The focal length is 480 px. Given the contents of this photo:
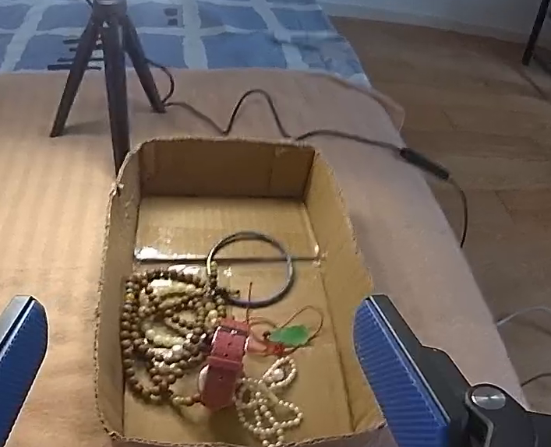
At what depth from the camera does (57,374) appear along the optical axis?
0.999 feet

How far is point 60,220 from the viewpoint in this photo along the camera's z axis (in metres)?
0.41

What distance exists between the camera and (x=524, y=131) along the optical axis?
1.33 metres

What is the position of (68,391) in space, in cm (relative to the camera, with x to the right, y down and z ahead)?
(-13.9, 12.1, 29.8)

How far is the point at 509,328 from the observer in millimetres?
809

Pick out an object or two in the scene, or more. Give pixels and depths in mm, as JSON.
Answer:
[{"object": "cardboard box", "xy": [125, 202], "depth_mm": 379}]

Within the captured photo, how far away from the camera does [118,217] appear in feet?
1.16

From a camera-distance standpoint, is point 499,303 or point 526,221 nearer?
point 499,303

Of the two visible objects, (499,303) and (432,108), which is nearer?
(499,303)

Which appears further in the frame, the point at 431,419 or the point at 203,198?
the point at 203,198

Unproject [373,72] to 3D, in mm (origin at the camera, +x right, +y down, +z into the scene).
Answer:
(318, -465, 1433)

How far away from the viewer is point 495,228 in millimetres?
1000

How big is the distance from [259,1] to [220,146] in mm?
603

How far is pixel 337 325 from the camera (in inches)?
14.29

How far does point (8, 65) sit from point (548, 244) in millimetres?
1135

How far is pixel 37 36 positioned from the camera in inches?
26.57

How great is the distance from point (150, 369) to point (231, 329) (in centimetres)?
7.4

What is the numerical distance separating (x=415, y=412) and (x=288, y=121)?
505mm
